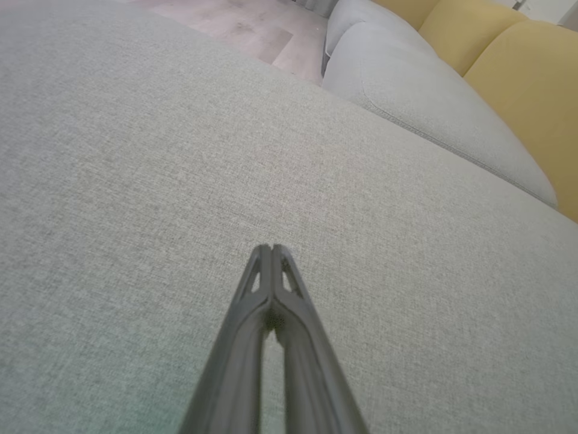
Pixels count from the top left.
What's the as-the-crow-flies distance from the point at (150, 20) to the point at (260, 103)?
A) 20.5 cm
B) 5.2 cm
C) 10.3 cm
A)

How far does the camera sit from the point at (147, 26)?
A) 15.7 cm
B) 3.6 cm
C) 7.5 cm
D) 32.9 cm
D)

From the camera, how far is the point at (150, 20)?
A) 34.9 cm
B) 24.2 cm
A)

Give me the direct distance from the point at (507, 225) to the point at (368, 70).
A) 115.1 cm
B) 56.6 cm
B)

